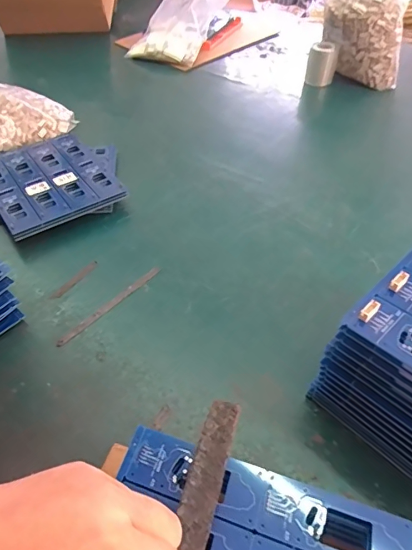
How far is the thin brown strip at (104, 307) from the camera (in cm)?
48.8
